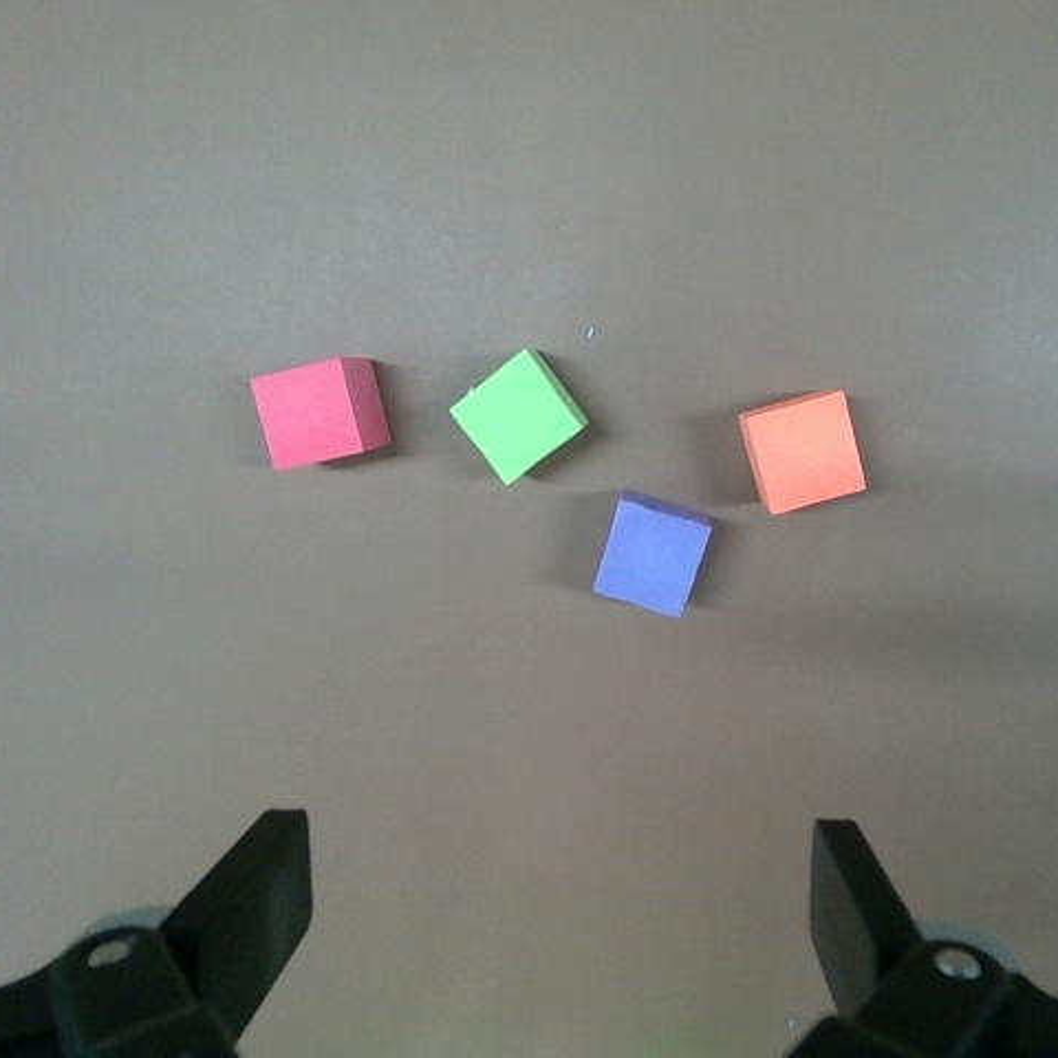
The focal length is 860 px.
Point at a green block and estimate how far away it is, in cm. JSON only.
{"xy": [516, 417], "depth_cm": 52.2}
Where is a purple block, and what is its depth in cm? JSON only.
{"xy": [655, 552], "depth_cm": 53.2}
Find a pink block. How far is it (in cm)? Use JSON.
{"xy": [322, 408], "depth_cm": 52.5}
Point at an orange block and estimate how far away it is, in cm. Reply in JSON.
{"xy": [801, 446], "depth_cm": 51.2}
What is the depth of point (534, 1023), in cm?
66.4
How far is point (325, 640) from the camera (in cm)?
61.5
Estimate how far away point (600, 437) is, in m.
0.581
